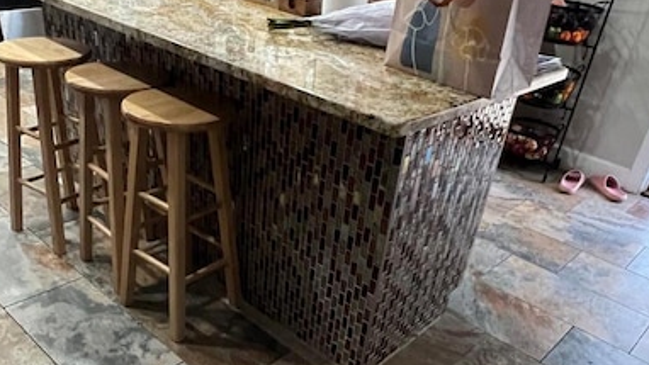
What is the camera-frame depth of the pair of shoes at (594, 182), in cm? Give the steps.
Edge pixels: (559, 180), (626, 192)
Actual size across the view ≈ 39.4 cm
Size in the image = √((626 − 559)² + (192 − 180)²) = 68 px
Focal length ≈ 610 px
Depth = focal length × actual size / size in the image = 610 × 39.4 / 68 = 353.4 cm
